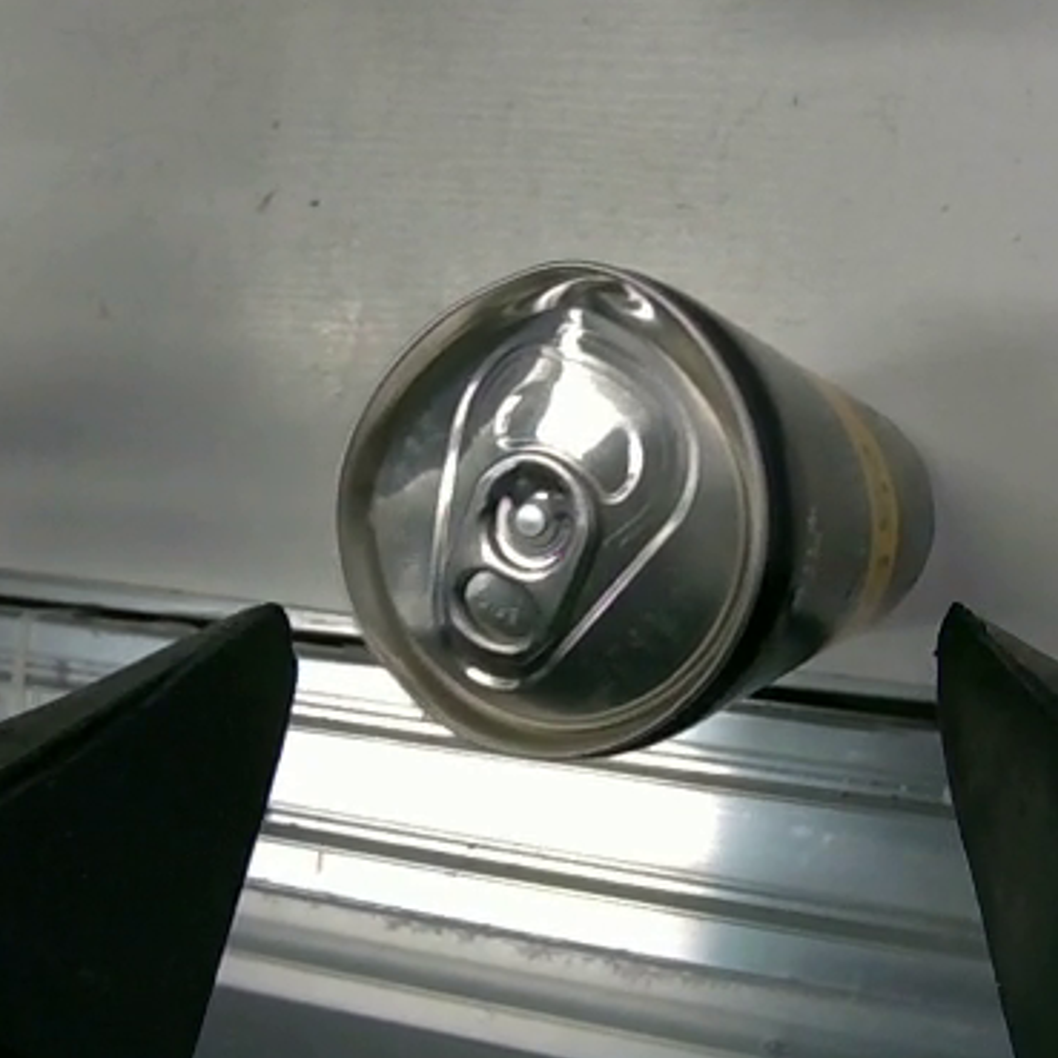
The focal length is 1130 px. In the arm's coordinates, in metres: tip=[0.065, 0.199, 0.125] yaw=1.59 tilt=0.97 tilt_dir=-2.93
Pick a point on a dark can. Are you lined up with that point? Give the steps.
Dark can: pixel (612, 517)
Spot straight below the gripper: (611, 644)
Offset right in the image ≈ 0.009 m
Offset up in the image ≈ 0.015 m
Image right, in the arm's axes = (cos(yaw), sin(yaw)) = (cos(1.59), sin(1.59)) = (-0.019, 1.000)
Image up, in the arm's axes = (-sin(yaw), cos(yaw)) = (-1.000, -0.019)
Move = offset right × image right + offset up × image up = 0.009 × (-0.019, 1.000) + 0.015 × (-1.000, -0.019) = (-0.015, 0.009) m
New position = tip + move = (0.065, 0.199) + (-0.015, 0.009) = (0.050, 0.208) m
Length of the move = √((-0.015)² + 0.009²) = 0.017 m
Lined up (within 0.02 m)? 0.017 < 0.02, so yes
